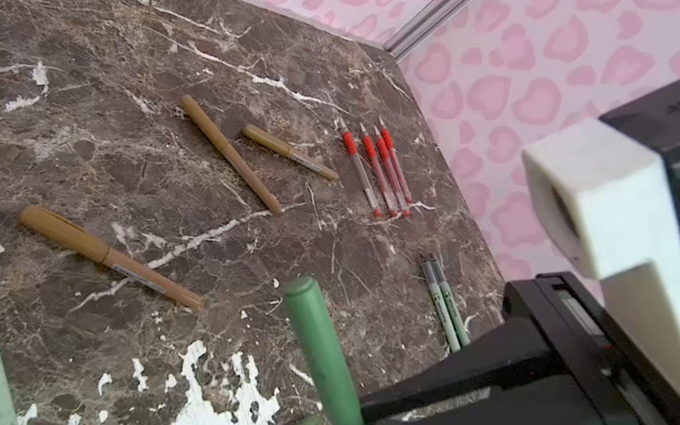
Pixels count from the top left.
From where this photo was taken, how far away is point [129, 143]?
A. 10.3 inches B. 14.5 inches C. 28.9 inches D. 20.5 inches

B

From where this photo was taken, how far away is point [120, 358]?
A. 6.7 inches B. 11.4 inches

B

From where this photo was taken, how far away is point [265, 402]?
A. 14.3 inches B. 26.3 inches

A

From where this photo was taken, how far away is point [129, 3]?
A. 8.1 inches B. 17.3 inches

B

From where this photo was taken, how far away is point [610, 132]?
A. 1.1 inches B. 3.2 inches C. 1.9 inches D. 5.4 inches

D

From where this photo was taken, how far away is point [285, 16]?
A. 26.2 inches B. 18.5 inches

A

